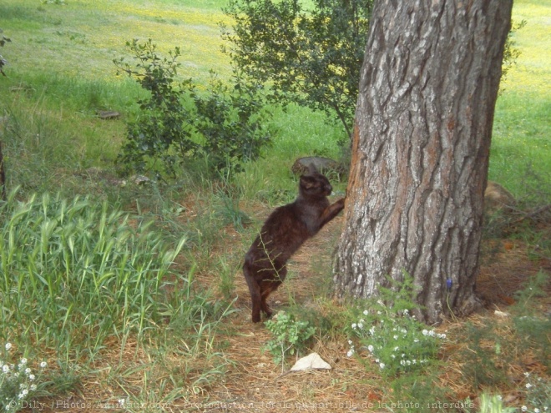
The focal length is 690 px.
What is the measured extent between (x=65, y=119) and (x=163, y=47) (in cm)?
1059

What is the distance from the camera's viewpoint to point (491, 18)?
414cm

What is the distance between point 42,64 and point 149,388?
48.8ft

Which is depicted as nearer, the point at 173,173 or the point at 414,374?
the point at 414,374

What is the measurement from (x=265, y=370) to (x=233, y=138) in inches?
157

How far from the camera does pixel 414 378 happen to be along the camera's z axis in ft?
11.8

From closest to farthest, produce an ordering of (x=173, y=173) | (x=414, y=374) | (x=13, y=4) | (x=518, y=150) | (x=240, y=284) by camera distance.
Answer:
(x=414, y=374)
(x=240, y=284)
(x=173, y=173)
(x=518, y=150)
(x=13, y=4)

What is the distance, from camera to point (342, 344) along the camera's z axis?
4312mm

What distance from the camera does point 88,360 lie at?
400 centimetres

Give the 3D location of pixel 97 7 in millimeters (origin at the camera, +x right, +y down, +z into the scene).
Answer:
(-6948, -7745, 27000)

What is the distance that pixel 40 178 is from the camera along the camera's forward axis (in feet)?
23.1

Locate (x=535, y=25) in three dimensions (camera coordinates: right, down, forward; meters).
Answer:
(11.49, -8.00, 30.59)

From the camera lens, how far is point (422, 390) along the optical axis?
3480 mm

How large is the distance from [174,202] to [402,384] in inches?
147

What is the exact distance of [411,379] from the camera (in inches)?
141

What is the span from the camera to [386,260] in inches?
173

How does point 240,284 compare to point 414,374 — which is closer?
point 414,374

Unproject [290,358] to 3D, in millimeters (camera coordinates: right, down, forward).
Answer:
(96, 943, 4297)

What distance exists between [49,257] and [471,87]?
2841 millimetres

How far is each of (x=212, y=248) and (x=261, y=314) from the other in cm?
120

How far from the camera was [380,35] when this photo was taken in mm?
4301

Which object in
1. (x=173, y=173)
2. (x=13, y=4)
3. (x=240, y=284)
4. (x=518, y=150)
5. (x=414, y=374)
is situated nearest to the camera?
(x=414, y=374)

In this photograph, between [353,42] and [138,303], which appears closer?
[138,303]
